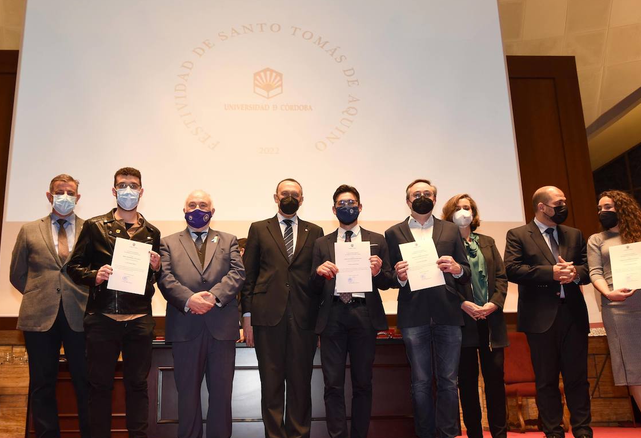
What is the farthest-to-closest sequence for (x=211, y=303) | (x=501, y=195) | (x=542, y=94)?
(x=542, y=94) > (x=501, y=195) > (x=211, y=303)

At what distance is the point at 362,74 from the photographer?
552 cm

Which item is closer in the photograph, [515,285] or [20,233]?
[20,233]

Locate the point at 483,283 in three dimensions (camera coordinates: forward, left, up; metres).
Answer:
(3.47, -0.98, -0.39)

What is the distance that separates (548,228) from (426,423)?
1.42m

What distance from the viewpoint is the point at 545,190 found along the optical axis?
3.53 meters

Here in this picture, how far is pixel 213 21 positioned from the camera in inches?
219

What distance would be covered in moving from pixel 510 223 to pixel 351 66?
208 centimetres

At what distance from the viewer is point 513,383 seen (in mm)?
5356

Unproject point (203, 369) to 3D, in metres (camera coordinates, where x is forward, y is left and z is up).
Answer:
(3.22, 0.65, -0.84)

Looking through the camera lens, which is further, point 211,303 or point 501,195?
point 501,195

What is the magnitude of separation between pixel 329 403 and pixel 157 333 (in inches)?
118

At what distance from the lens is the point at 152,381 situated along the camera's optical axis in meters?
3.54

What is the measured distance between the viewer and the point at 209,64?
5446 mm

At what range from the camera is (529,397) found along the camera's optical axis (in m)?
5.26

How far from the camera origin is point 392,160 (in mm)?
5328

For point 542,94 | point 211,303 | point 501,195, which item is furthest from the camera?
point 542,94

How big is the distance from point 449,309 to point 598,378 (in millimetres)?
3588

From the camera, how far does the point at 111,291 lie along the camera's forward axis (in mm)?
2960

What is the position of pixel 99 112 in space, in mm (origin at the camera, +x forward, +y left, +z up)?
(5249, 1978, 949)

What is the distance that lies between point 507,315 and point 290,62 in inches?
127

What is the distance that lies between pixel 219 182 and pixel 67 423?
2.38 meters

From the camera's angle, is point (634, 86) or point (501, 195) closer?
point (501, 195)
